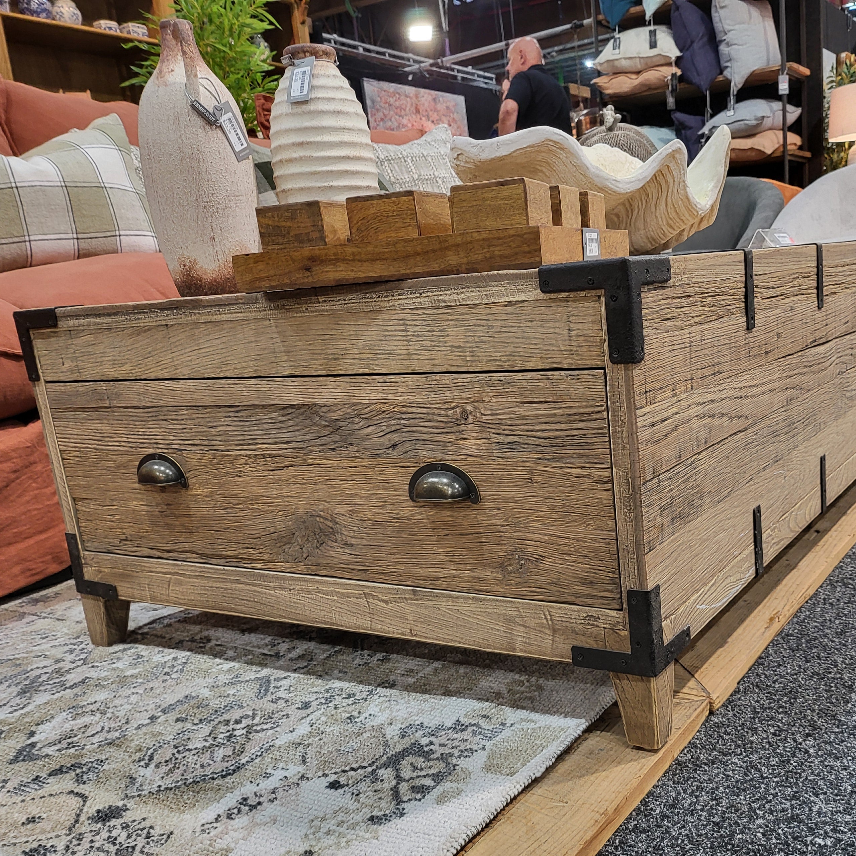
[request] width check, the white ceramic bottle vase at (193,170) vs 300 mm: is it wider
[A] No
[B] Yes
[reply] A
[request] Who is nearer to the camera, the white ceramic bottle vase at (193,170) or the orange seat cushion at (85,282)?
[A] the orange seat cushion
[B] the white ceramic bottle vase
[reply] B
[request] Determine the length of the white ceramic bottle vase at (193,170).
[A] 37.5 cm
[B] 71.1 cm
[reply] A
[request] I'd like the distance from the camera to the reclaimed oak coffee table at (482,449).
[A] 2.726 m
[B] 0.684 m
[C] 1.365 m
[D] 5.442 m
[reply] C
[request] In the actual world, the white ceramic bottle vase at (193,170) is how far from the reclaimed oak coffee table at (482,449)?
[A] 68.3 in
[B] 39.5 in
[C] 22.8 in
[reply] C
